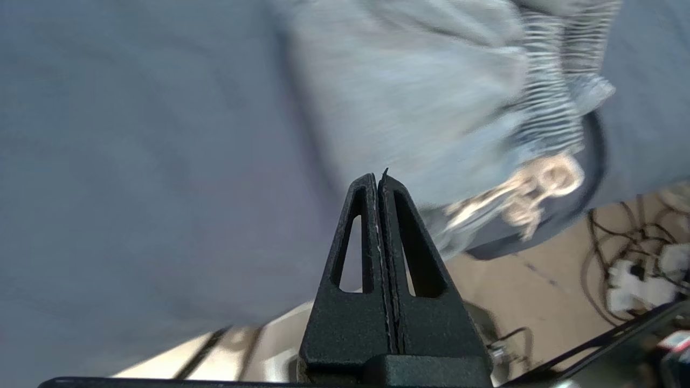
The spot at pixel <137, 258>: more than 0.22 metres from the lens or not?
Yes.
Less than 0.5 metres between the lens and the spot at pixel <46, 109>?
Yes.
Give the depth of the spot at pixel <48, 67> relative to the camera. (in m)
0.283
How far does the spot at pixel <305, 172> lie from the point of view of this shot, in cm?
32.3
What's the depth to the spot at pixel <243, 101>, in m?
0.318
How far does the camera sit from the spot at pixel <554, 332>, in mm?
1016
